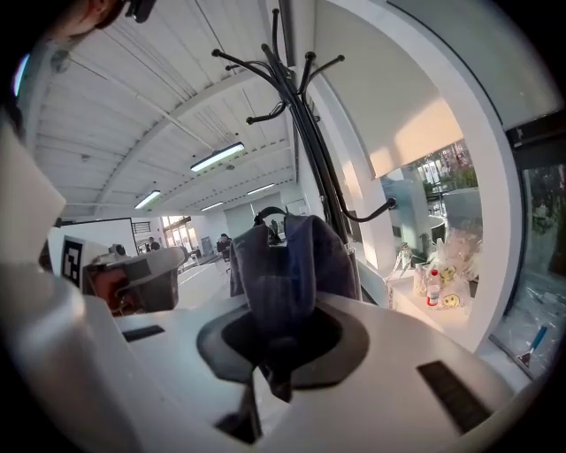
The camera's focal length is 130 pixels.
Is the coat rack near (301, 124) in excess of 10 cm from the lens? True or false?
True.

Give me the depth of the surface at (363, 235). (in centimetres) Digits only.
111.3

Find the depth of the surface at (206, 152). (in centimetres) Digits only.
245.8

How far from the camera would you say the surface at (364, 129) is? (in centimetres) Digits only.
77.4

